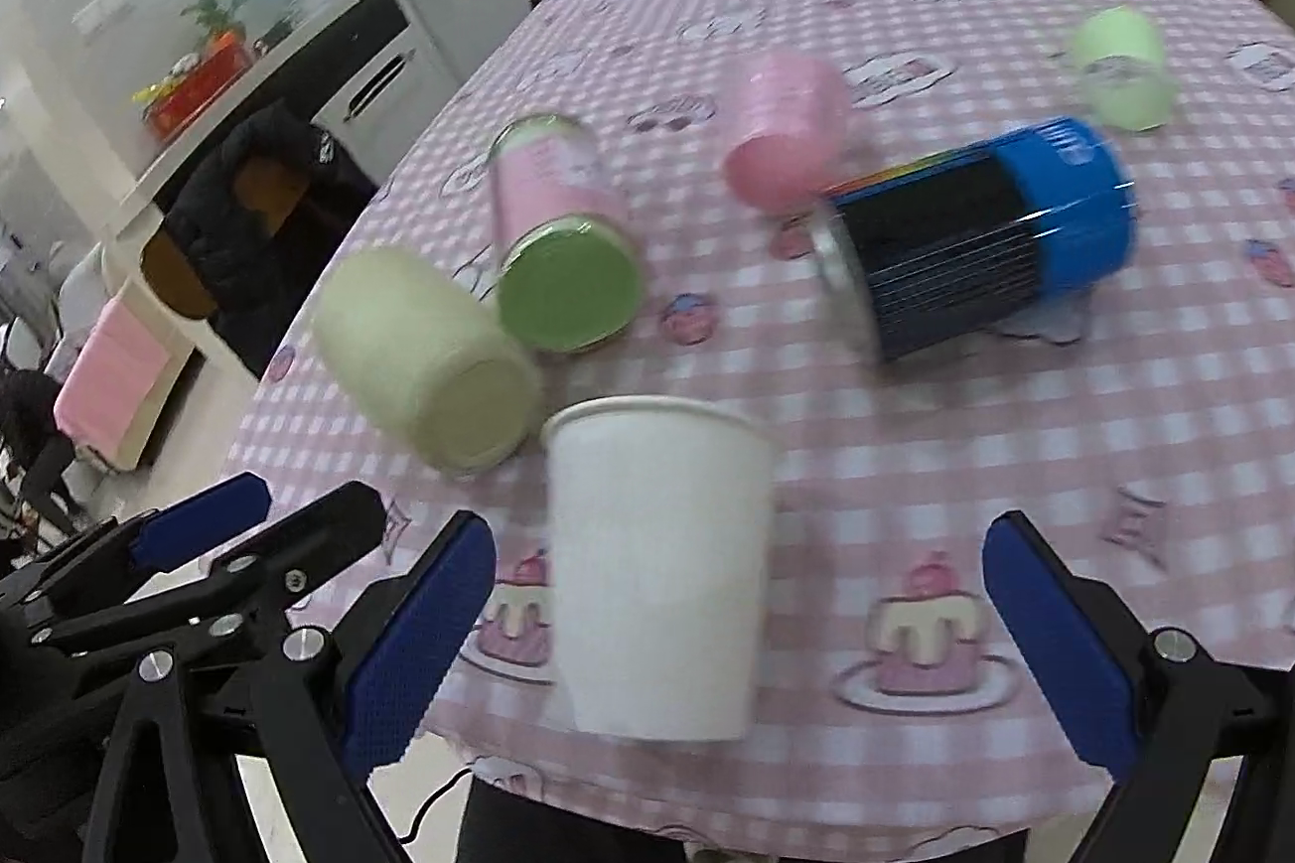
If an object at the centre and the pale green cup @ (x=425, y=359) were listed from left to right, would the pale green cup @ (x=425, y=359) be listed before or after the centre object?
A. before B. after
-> A. before
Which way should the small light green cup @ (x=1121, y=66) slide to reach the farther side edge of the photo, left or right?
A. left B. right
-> A. left
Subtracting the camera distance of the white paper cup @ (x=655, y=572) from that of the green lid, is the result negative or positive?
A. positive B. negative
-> A. positive
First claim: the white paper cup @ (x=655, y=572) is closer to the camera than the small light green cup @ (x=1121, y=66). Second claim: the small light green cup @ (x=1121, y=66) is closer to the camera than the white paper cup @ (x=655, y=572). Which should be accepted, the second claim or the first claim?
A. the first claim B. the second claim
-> A. the first claim
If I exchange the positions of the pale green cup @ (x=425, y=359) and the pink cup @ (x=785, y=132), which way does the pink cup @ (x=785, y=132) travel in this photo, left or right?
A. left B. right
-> A. left
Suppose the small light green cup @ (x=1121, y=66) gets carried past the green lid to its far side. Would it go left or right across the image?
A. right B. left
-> B. left
